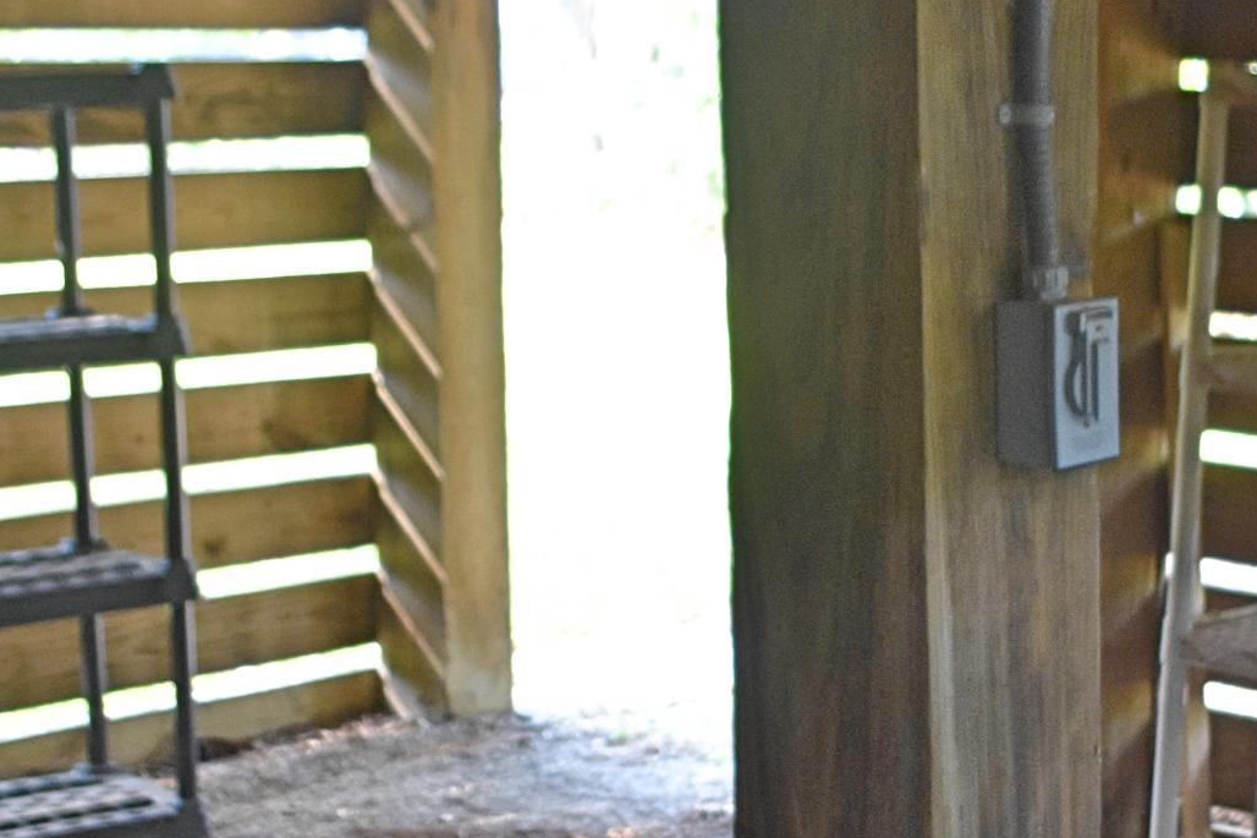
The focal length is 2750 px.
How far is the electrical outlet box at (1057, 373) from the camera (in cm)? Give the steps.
Edge pixels: (1057, 300), (1057, 470)
Physical size ≈ 11.7 cm
Size in the image = 470 − 300 = 170 px
Depth = focal length × physical size / size in the image = 2750 × 11.7 / 170 = 189.3 cm
